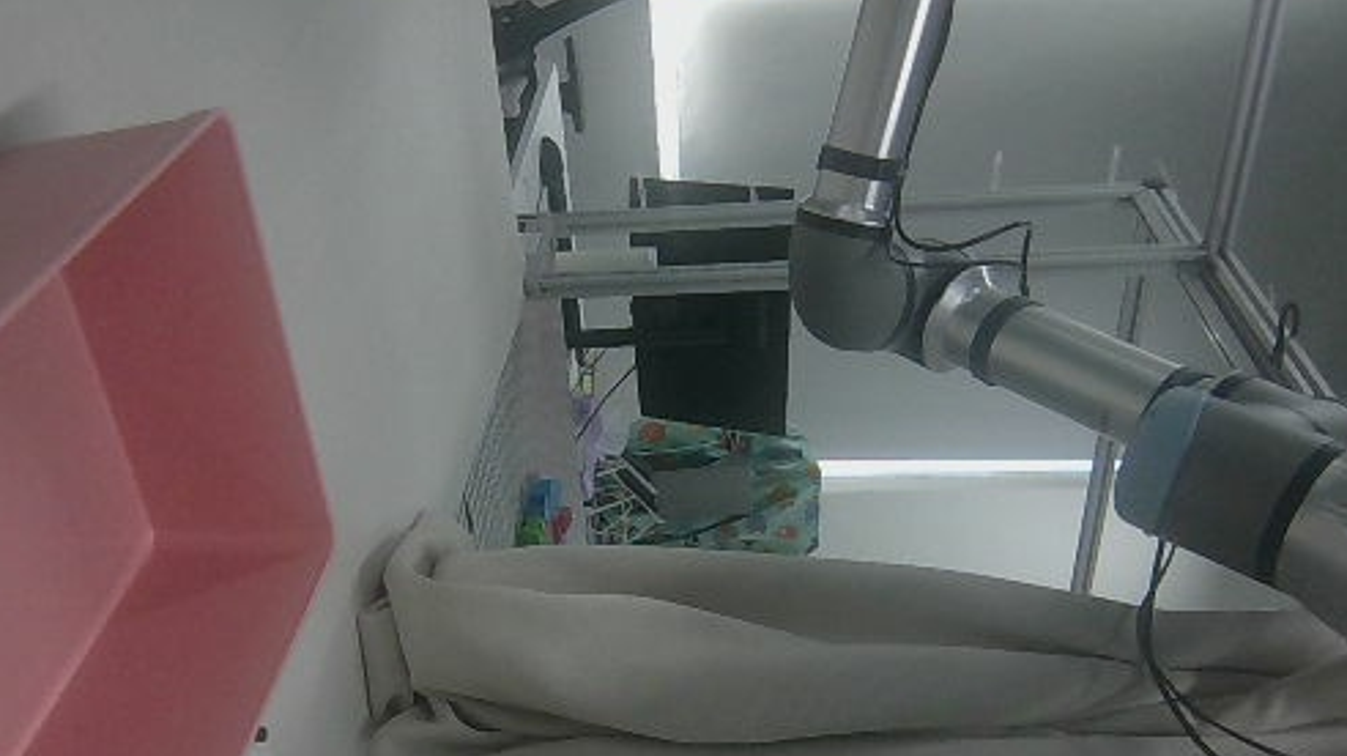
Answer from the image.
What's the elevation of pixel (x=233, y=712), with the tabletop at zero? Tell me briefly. Its height is 9.0cm.
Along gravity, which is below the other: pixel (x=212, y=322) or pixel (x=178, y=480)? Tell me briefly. It's pixel (x=178, y=480).
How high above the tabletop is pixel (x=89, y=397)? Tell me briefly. Its height is 0.0cm.
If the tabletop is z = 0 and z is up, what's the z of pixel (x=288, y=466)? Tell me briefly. It's 8.6cm up.
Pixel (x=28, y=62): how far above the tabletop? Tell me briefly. It's 0.0cm up.
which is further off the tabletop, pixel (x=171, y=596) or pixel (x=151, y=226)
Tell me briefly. Pixel (x=151, y=226) is higher.
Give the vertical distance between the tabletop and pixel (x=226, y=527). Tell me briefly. Its height is 4.3cm.
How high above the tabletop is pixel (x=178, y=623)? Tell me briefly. It's 3.8cm up.
